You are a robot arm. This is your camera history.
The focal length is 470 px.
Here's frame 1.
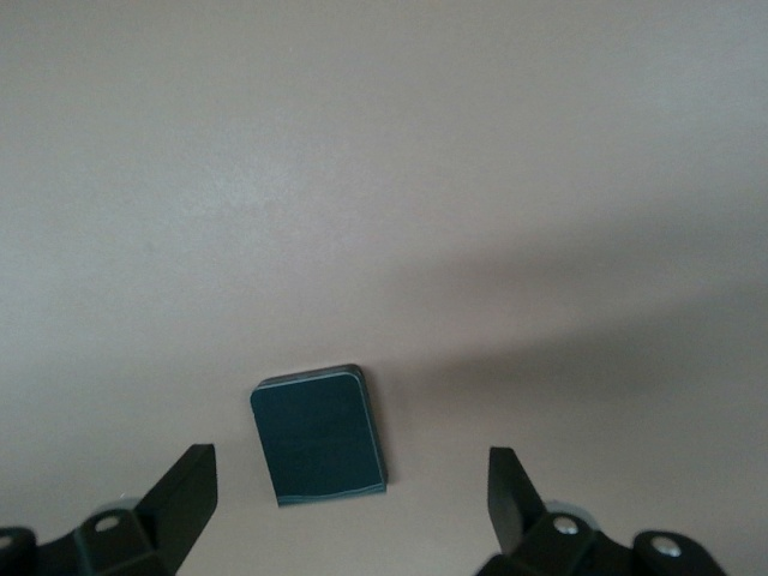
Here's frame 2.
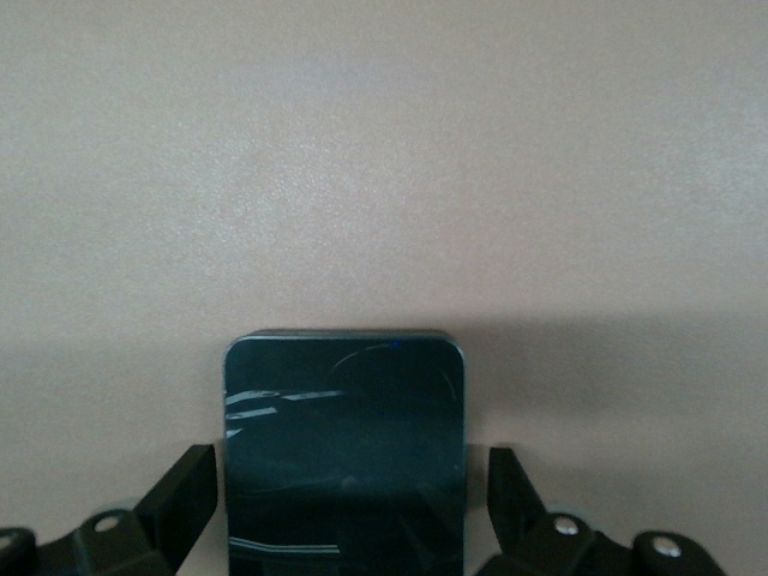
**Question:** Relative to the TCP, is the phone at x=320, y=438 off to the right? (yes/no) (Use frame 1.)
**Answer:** no

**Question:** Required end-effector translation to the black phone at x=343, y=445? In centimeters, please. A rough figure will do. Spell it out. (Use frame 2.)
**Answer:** left: zero centimetres, then up: two centimetres, then back: two centimetres

